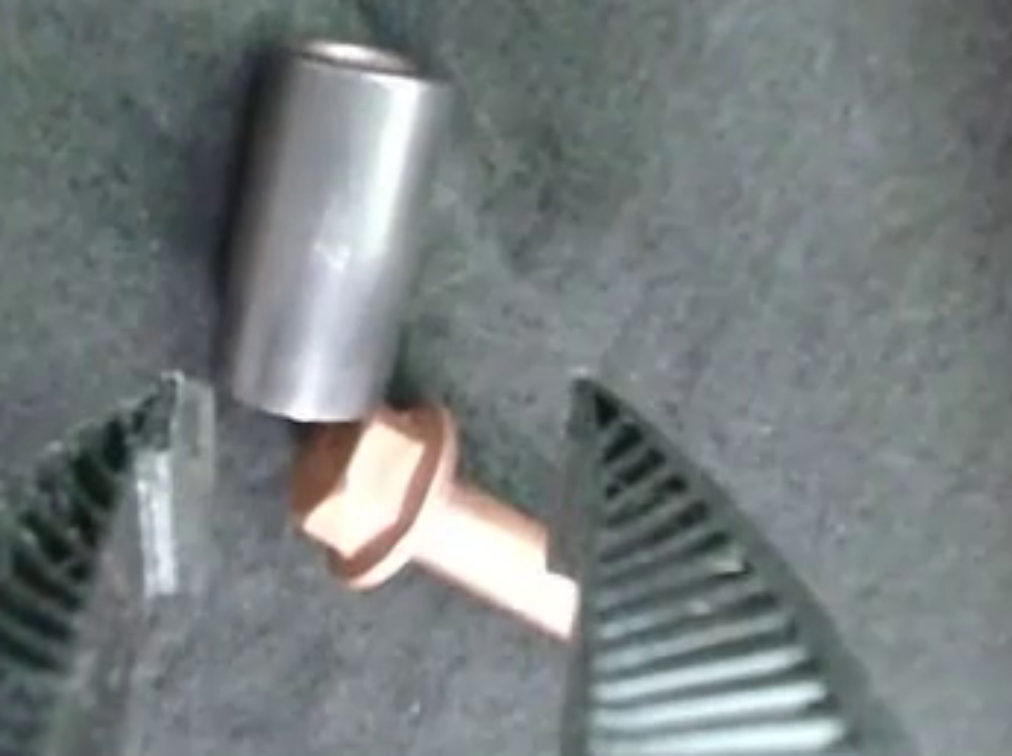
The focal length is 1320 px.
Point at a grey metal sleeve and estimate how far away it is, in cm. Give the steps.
Position in the image: (338, 232)
Endpoints: (236, 211), (416, 252)
Apparent size = √((416 − 236)² + (252 − 211)²) = 185 px
Real size ≈ 2.0 cm
Distance from the camera = focal length × real size / apparent size = 1320 × 2.0 / 185 = 14.3 cm
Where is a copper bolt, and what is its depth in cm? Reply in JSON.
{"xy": [423, 525], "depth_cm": 14.7}
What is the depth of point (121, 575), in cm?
11.2
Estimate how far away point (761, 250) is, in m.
0.155
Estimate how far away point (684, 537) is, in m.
0.106
